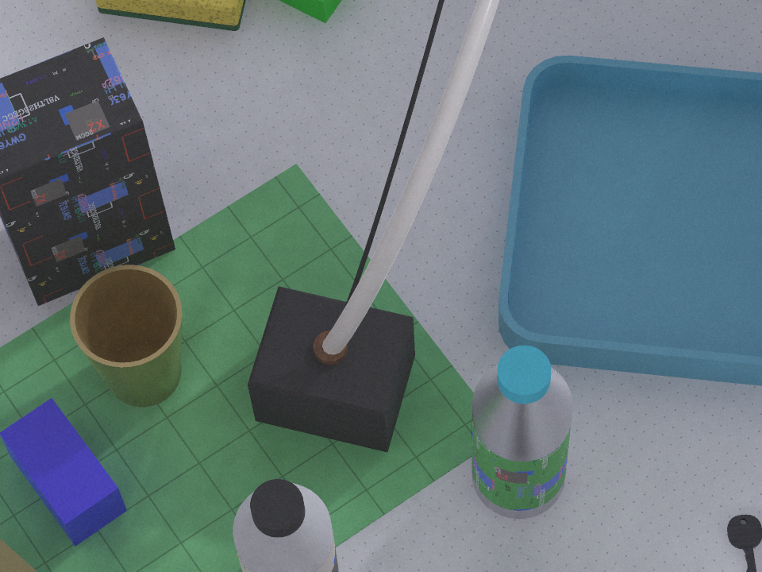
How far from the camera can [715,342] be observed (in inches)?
58.64

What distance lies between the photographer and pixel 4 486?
4.809 ft

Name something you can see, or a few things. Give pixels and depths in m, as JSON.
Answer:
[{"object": "box", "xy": [76, 172], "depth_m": 1.395}, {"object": "bottle", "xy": [521, 434], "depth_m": 1.334}]

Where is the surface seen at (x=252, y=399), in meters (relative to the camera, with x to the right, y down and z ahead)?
(-0.079, 0.069, 1.444)

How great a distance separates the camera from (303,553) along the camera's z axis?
4.367ft

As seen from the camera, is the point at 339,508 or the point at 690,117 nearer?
the point at 339,508

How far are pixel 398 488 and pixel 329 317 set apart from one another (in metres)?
0.115

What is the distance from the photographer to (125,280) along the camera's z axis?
1.440 m

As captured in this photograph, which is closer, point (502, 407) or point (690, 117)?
point (502, 407)

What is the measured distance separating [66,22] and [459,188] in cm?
29.7

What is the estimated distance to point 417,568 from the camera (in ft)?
4.710

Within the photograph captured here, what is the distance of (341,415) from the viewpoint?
1.428 meters

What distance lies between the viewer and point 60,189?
1.404 meters

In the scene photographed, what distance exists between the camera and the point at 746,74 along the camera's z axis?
1.538 meters

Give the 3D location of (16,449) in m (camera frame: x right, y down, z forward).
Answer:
(-0.222, 0.099, 1.433)

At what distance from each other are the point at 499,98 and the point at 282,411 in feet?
0.902

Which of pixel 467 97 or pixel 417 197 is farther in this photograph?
pixel 467 97

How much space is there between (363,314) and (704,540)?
9.98 inches
